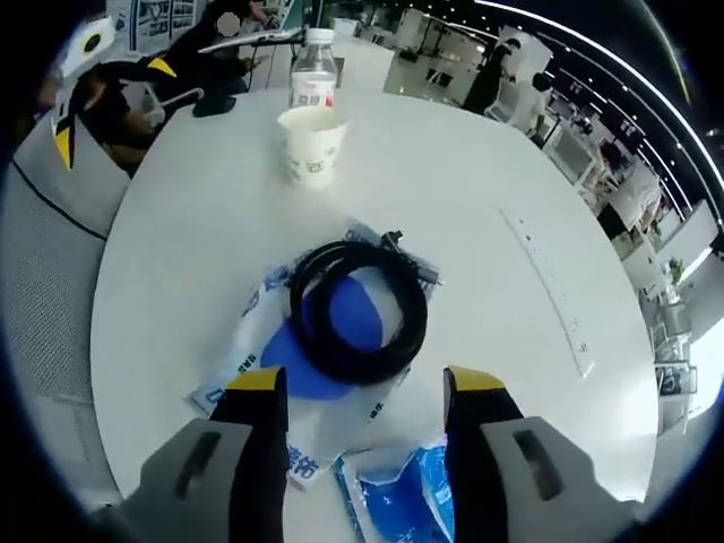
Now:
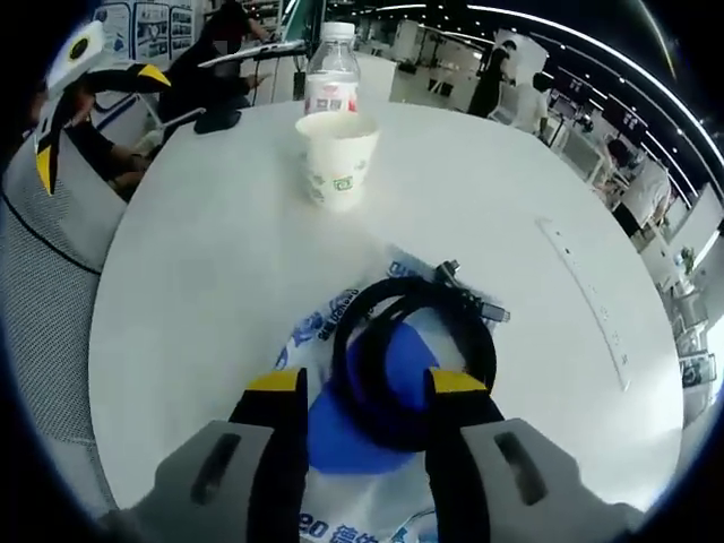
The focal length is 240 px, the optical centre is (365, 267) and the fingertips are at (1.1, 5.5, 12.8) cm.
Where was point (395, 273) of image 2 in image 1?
[350, 239]
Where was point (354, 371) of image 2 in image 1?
[308, 313]
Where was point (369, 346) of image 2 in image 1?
[319, 294]
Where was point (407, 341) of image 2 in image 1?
[354, 293]
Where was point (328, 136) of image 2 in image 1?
[305, 128]
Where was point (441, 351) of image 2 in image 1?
[383, 305]
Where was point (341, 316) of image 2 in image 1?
[302, 269]
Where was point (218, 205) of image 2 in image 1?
[212, 181]
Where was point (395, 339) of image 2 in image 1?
[342, 290]
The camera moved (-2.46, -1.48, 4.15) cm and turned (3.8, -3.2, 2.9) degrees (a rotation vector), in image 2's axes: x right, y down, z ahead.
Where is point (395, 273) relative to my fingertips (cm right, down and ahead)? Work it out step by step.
Same point in image 1: (350, 239)
Lens distortion: small
Corrected for the turn = (350, 239) rotated by (-3.8, 3.2, -2.9) degrees = (362, 256)
Disparity in x = 362 - 395 = -33 px
Pixels from centre = 362 - 365 = -3 px
Depth = (focal length * move right - pixels from centre * move ahead) / disparity = (240 * (-2.46) - (-3) * 4.15) / (-33) = (-590.4 - (-12.45)) / (-33) = -577.95 / (-33) = 17.5 cm
Right of the camera = (x - centre x) * depth / focal length = (395 - 365) * 17.5 / 240 = 2.2 cm
Down from the camera = (y - centre y) * depth / focal length = (273 - 267) * 17.5 / 240 = 0.4 cm
From the fingertips = (right, down, depth) - fingertips = (2.2, 0.4, 17.5) - (1.1, 5.5, 12.8) = (1.1, -5.1, 4.7) cm
Would closing now pinch that exact spot? no
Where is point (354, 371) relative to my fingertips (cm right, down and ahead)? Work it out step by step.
Same point in image 1: (308, 313)
Lens distortion: too large to triangulate
Estimated depth ~ 13.3 cm
Right of the camera ~ -0.7 cm
Down from the camera ~ 6.2 cm
From the fingertips = (right, down, depth) - fingertips = (-0.7, 6.2, 13.3) - (1.1, 5.5, 12.8) = (-1.8, 0.7, 0.5) cm
Would closing now pinch that exact spot? maybe
